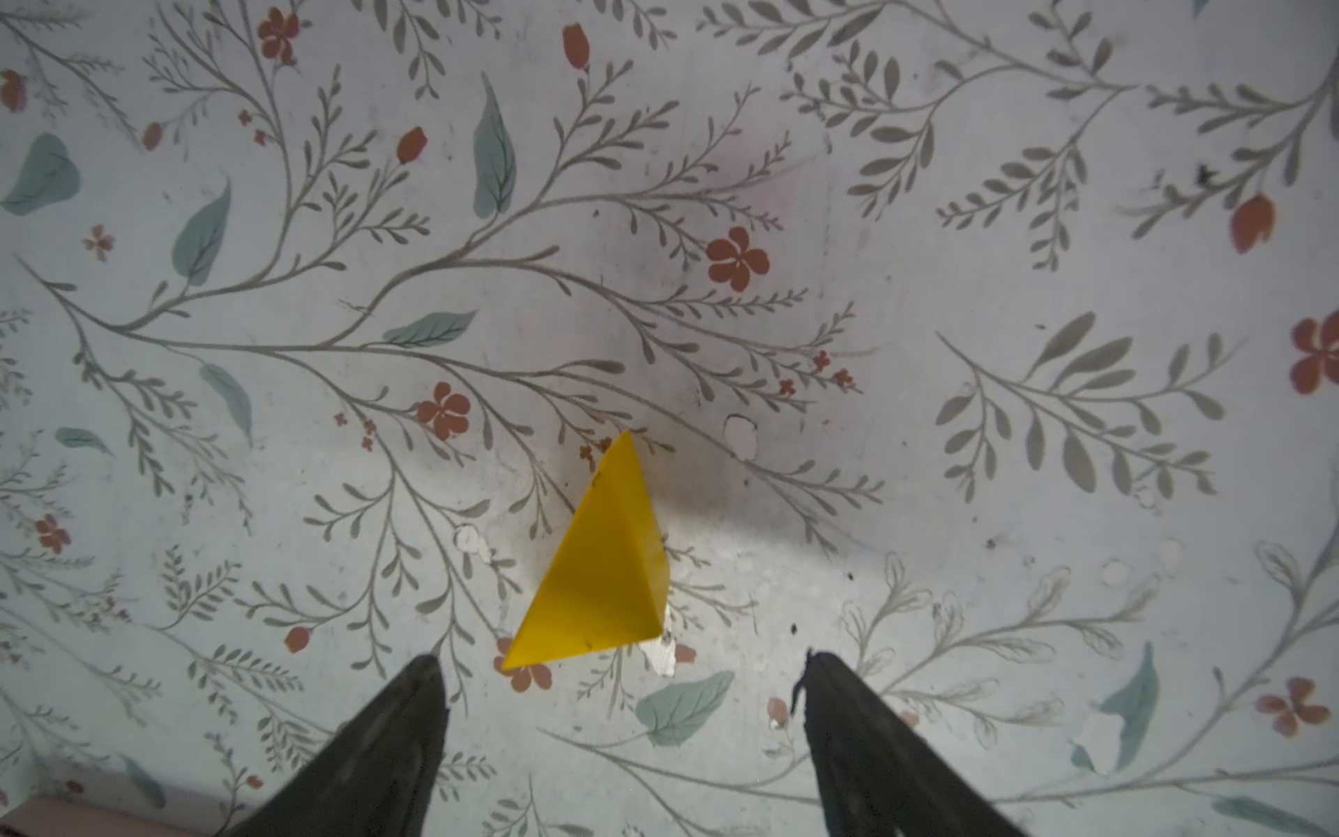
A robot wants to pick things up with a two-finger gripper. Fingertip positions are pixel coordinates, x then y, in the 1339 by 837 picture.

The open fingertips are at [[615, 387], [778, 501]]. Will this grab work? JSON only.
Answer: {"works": false, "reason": "slips"}

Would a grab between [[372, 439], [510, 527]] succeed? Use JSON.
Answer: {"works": false, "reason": "misses"}

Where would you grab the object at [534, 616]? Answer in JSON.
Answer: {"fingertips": [[542, 504], [706, 603]]}

